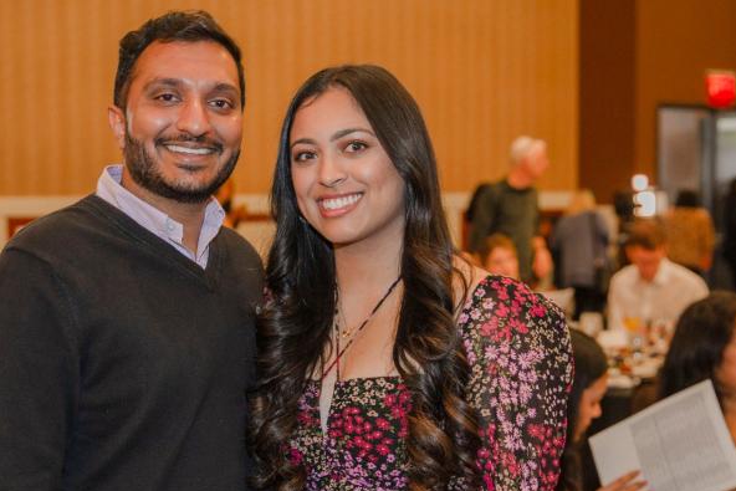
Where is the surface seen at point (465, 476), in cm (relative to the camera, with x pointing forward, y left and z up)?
(156, -14, -33)

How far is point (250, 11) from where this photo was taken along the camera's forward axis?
9.56m

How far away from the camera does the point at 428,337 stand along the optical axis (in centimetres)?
158

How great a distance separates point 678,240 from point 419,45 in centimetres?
300

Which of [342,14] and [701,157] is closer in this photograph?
[342,14]

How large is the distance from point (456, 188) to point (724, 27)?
4.32 m

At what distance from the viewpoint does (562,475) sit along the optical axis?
9.39ft

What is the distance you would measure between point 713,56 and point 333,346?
12088mm

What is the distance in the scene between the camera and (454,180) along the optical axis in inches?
428

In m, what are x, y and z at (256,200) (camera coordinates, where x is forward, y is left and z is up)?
(9.49, 0.97, 0.39)

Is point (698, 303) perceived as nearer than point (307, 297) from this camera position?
No

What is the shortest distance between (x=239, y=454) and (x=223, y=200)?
5.85m

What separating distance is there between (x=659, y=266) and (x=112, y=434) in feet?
19.2

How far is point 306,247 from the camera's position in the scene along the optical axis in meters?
1.89

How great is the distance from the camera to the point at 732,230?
12.8m

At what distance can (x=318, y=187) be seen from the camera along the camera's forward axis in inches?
65.8

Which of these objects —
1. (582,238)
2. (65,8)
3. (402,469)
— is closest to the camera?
(402,469)

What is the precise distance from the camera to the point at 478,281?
1631mm

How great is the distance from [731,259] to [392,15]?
518 cm

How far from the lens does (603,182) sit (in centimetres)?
1194

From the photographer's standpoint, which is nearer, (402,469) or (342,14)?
(402,469)

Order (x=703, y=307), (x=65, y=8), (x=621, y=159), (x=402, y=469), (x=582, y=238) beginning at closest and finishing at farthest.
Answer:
(x=402, y=469), (x=703, y=307), (x=65, y=8), (x=582, y=238), (x=621, y=159)

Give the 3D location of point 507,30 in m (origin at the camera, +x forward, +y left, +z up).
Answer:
(11.28, -1.41, 2.18)
